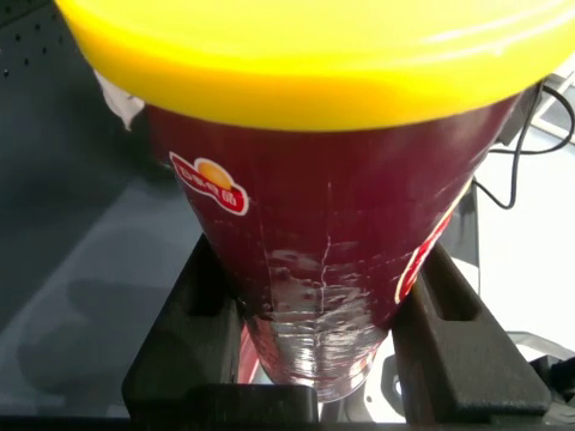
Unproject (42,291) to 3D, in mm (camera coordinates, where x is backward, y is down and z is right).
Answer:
(-258, 52, -167)

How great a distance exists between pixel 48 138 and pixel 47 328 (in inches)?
7.18

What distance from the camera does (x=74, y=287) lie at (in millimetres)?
266

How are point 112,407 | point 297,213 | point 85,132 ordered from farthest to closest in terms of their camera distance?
point 85,132
point 112,407
point 297,213

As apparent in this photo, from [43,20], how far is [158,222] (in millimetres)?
225

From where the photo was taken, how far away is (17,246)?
272 mm

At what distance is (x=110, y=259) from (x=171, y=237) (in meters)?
0.049

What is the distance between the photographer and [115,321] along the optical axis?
0.262 meters

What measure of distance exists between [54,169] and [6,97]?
90 millimetres

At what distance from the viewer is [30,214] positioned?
0.953ft

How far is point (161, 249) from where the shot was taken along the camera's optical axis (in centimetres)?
30.2

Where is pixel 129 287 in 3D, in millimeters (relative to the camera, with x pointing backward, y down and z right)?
(-277, 53, -114)

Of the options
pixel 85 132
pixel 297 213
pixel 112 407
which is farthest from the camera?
pixel 85 132

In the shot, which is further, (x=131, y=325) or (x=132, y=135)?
(x=132, y=135)

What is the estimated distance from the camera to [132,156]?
353mm

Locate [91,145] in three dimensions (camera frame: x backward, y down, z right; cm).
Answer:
(-35.0, -6.4, -17.9)

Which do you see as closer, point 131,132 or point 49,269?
point 49,269

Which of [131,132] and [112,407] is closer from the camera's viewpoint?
[112,407]

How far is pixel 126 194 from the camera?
0.324 meters

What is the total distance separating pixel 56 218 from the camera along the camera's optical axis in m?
0.295

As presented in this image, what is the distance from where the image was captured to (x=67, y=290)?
0.263m

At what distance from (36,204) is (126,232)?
0.242 feet

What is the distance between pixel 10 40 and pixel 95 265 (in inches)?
8.66
